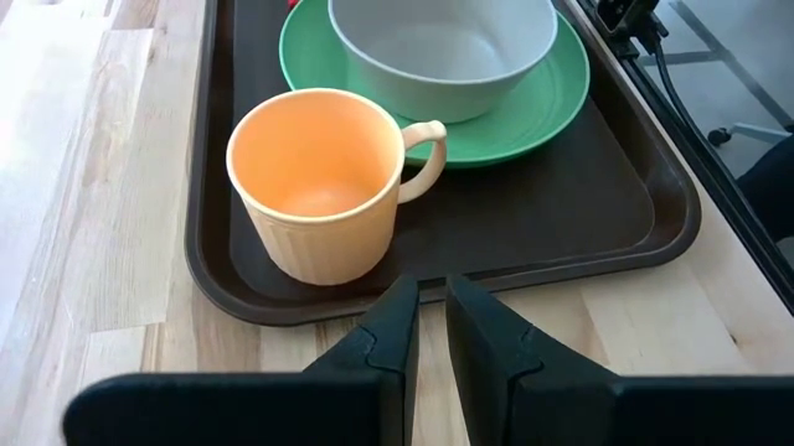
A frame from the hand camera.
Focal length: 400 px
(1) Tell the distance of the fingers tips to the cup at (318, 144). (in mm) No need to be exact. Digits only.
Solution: 156
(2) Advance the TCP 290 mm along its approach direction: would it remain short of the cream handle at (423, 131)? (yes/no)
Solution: no
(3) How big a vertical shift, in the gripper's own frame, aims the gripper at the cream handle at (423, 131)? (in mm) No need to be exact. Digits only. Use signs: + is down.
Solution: -29
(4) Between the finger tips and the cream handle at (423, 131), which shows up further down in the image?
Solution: the finger tips
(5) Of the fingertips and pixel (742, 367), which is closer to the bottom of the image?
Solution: pixel (742, 367)
